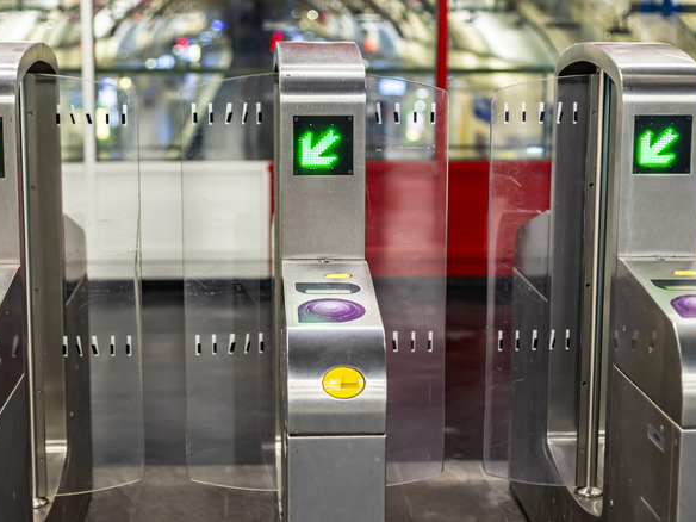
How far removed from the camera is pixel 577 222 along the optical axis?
3.36 m

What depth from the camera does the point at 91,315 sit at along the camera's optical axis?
3.41m

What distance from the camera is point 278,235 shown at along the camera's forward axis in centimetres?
306

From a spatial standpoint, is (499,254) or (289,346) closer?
(289,346)

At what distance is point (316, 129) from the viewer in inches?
113

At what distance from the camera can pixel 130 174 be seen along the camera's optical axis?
3306 millimetres

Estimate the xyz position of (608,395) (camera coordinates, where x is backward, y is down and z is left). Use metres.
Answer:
(-3.12, 0.38, -0.75)

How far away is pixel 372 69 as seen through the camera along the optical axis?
7.12m

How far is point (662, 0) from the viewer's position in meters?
7.23

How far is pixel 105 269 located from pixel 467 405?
7.02 feet

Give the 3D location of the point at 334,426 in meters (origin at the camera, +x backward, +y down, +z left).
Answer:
(-2.55, 0.39, 0.03)

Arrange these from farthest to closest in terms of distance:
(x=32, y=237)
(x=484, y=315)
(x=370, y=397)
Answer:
(x=484, y=315) → (x=32, y=237) → (x=370, y=397)

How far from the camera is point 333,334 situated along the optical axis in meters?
2.59

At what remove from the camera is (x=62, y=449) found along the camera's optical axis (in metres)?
3.36

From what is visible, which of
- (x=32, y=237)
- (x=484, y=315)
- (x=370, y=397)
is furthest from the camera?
(x=484, y=315)

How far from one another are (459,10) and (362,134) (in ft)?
14.8

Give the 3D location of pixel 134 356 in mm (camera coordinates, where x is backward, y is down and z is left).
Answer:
(-3402, 301, 672)

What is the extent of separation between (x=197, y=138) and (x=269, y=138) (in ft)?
0.71

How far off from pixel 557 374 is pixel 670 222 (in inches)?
27.5

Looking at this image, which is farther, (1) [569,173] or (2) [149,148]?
(2) [149,148]

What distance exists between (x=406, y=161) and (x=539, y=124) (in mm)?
492

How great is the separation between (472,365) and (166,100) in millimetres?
2793

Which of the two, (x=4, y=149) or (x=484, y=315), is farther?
(x=484, y=315)
